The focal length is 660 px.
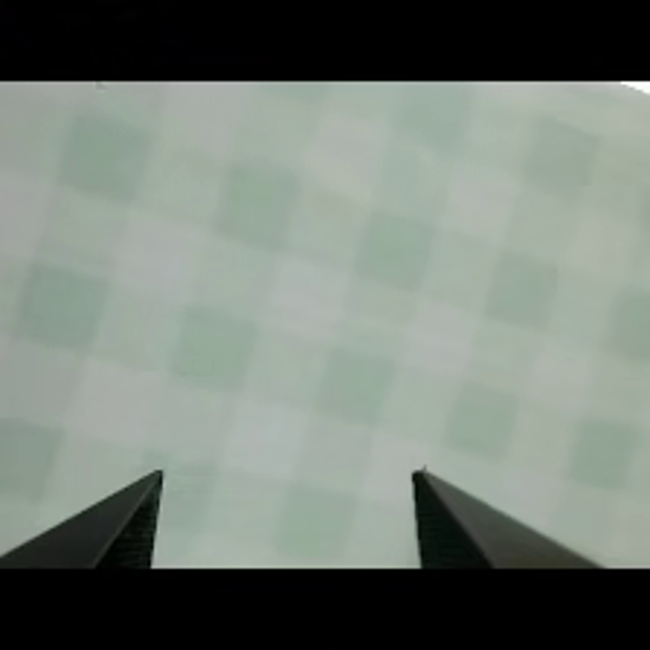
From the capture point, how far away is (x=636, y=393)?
1.307 ft

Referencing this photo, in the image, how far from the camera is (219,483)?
0.35 metres

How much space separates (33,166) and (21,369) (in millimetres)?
101

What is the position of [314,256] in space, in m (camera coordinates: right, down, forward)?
(0.018, -0.057, 0.359)

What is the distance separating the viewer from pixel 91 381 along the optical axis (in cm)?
33.8

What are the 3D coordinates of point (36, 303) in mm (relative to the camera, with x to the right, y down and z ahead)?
(-123, -30, 333)

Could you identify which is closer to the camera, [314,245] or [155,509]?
[155,509]

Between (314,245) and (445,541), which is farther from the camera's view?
(314,245)

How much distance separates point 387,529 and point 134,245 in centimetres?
20.5

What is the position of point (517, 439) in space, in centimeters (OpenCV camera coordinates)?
(13.5, 4.4, 38.3)

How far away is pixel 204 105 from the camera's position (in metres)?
0.35

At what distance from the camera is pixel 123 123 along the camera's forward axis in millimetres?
339

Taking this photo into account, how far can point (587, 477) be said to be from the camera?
1.286ft

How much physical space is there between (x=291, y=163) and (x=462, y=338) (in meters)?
0.14

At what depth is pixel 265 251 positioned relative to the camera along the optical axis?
1.161ft

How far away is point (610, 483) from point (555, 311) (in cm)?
10.8

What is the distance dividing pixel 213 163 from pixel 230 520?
7.42 inches

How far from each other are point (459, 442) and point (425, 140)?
170 mm

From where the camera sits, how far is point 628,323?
396 mm

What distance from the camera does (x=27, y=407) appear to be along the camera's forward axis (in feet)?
1.09

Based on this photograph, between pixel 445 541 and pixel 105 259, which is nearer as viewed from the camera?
pixel 445 541
